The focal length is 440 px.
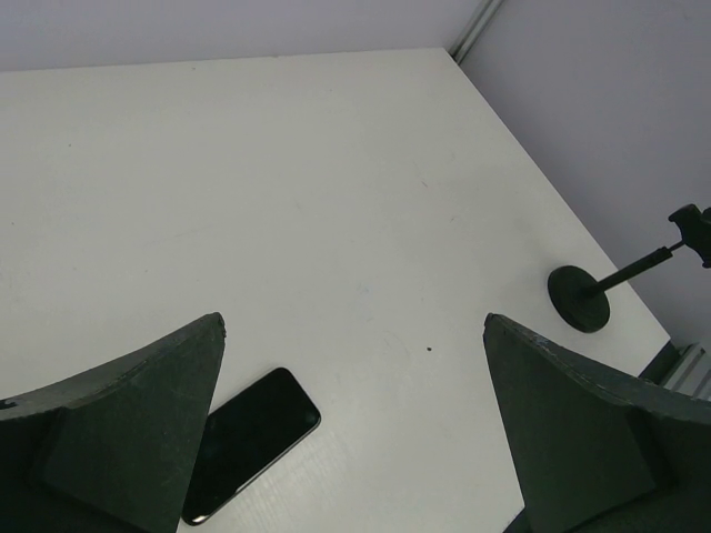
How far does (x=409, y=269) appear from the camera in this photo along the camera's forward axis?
1.892 ft

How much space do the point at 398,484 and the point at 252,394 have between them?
173 mm

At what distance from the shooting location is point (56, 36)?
480 millimetres

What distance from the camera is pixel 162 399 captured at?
10.4 cm

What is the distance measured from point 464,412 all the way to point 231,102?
19.65 inches

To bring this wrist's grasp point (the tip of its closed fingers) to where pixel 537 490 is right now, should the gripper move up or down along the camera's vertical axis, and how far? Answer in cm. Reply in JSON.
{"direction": "down", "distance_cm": 3.6}

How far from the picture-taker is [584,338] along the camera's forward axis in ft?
2.135

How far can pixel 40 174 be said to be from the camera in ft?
1.443

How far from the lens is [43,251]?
408 mm

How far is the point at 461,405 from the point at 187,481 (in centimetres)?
43.9

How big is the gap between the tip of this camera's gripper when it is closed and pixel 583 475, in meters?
0.083

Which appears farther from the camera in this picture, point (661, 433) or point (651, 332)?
point (651, 332)

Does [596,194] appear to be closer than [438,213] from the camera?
No

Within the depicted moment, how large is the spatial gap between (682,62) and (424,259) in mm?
509

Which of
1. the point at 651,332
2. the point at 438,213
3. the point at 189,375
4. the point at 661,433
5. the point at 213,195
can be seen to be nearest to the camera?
the point at 661,433

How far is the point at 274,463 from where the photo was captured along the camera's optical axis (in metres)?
0.403

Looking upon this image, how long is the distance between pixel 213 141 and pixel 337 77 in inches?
10.36

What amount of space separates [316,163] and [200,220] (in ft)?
0.607

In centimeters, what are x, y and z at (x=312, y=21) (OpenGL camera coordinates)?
(-6.8, 38.1, -65.4)

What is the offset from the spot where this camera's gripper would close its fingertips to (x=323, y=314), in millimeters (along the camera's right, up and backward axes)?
(-37, -30, -346)

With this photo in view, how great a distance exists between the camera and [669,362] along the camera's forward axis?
28.30 inches

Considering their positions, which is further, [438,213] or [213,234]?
[438,213]

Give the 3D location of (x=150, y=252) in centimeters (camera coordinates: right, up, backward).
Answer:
(-21.4, 2.2, -44.8)

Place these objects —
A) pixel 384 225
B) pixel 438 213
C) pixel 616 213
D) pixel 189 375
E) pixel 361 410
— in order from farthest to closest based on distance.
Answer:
pixel 616 213
pixel 438 213
pixel 384 225
pixel 361 410
pixel 189 375

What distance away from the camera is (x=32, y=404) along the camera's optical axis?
0.244ft

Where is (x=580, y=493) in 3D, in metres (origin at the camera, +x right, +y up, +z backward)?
(0.044, -0.043, -0.085)

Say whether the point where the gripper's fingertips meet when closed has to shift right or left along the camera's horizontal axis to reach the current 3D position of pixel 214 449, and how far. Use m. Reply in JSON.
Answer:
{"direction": "left", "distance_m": 0.125}
